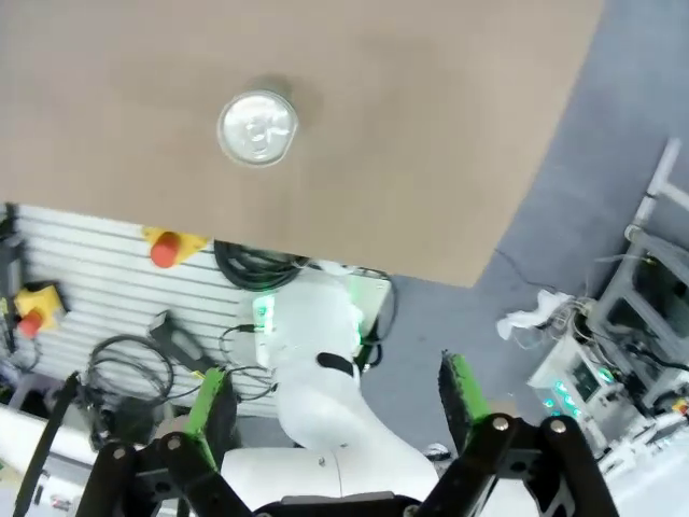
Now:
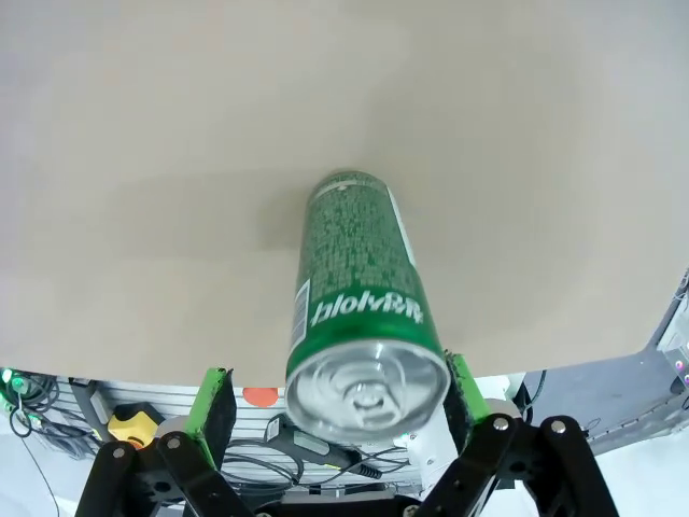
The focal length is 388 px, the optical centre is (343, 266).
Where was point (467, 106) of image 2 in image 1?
[345, 56]
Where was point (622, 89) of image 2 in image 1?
[452, 69]
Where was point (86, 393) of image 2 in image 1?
[9, 257]
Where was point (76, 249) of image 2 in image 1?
[81, 89]
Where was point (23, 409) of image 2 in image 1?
out of view
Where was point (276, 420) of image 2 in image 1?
[162, 315]
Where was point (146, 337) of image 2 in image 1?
[100, 169]
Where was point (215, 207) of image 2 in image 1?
[185, 80]
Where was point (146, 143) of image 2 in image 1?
[160, 32]
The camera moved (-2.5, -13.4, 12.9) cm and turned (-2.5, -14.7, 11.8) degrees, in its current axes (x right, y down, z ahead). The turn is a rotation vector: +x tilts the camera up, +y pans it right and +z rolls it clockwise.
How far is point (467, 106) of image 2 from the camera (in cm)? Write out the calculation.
In image 1: (345, 56)
Lens distortion: too large to triangulate
Depth by eye ≈ 19.4 cm
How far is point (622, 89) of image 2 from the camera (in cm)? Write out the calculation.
In image 1: (452, 69)
Lens distortion: too large to triangulate
Depth by eye ≈ 18.3 cm
